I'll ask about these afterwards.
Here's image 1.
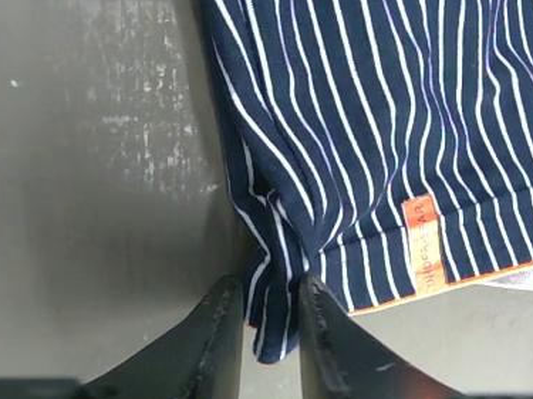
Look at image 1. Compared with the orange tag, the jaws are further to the left in the image.
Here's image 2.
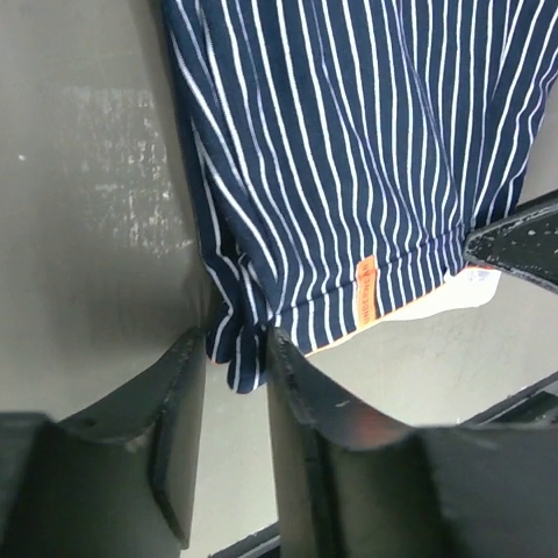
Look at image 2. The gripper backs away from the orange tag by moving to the left.
